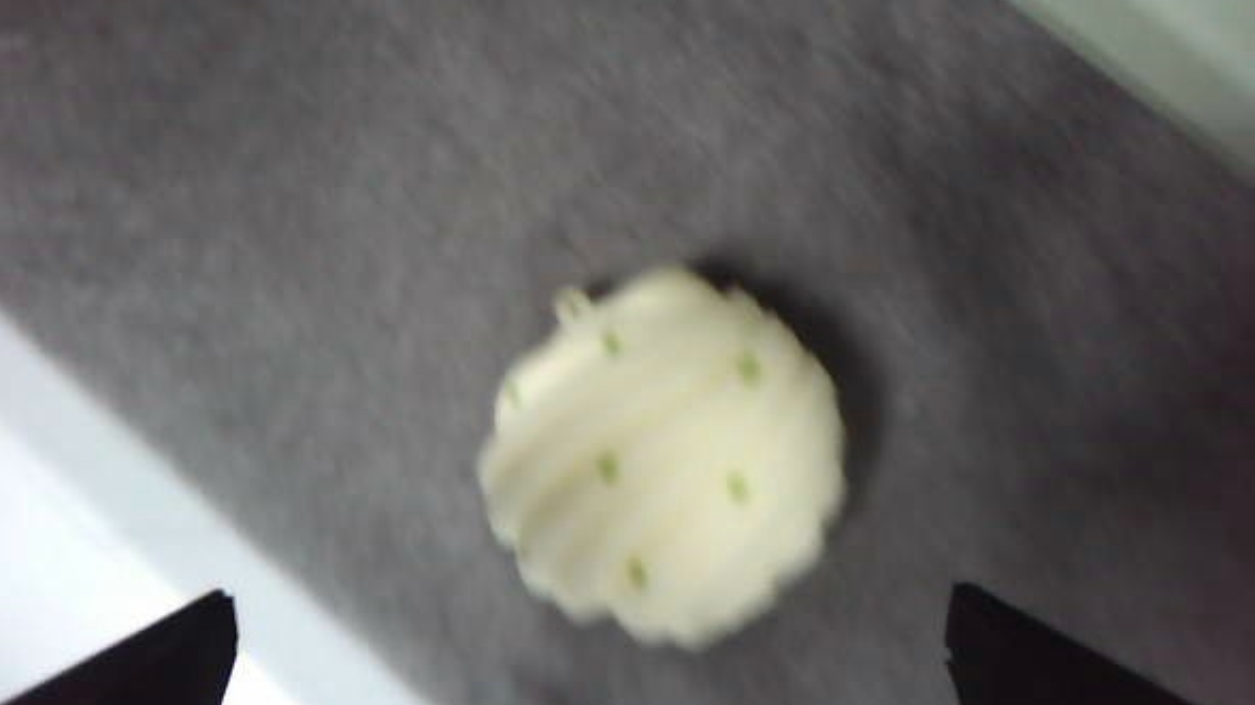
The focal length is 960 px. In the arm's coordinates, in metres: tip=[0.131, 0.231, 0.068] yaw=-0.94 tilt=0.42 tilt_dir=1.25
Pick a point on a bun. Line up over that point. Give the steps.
Bun: pixel (663, 452)
Spot straight below the gripper: (633, 580)
Offset right in the picture ≈ 0.004 m
Offset up in the picture ≈ 0.019 m
Picture right, in the arm's axes = (cos(yaw), sin(yaw)) = (cos(-0.94), sin(-0.94)) = (0.590, -0.808)
Picture up, in the arm's axes = (-sin(yaw), cos(yaw)) = (0.808, 0.590)
Move = offset right × picture right + offset up × picture up = 0.004 × (0.590, -0.808) + 0.019 × (0.808, 0.590) = (0.018, 0.008) m
Goal = tip + move = (0.131, 0.231) + (0.018, 0.008) = (0.149, 0.239) m
Length of the move = √(0.018² + 0.008²) = 0.01970 m
Lined up already (within 0.02 m)? 0.01970 < 0.02, so yes
